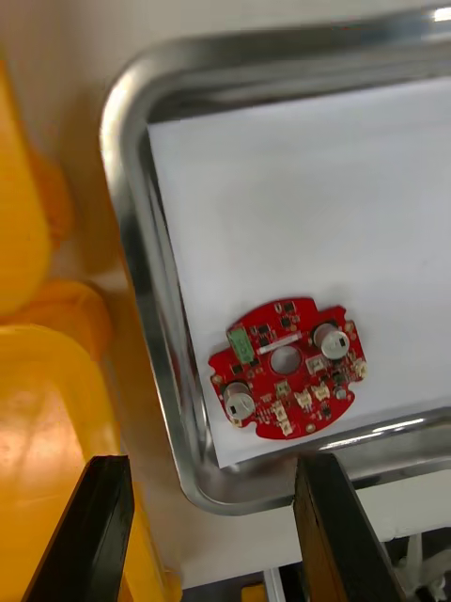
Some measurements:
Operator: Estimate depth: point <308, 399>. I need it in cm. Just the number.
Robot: 21.8
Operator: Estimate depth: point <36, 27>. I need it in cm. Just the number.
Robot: 15.2
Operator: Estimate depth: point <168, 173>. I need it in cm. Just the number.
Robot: 17.7
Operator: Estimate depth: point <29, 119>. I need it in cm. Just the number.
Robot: 16.4
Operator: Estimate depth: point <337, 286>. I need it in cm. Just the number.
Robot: 21.4
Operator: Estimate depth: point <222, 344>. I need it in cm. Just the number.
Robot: 21.6
